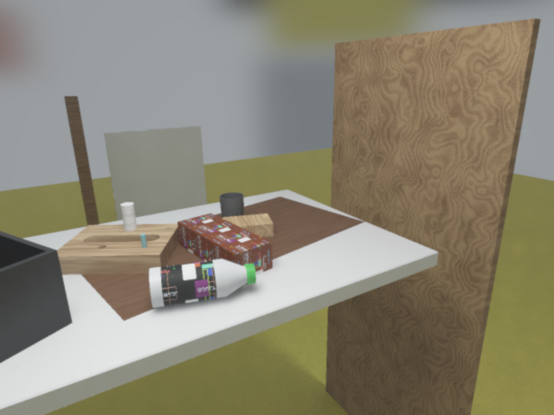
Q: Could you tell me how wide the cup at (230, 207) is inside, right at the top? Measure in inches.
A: 1.9
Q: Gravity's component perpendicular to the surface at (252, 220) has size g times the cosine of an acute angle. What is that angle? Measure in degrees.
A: 1
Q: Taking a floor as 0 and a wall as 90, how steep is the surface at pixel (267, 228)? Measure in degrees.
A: 89
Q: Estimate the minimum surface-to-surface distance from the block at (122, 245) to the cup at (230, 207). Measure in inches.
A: 4.1
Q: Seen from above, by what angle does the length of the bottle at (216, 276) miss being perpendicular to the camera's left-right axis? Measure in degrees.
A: 75
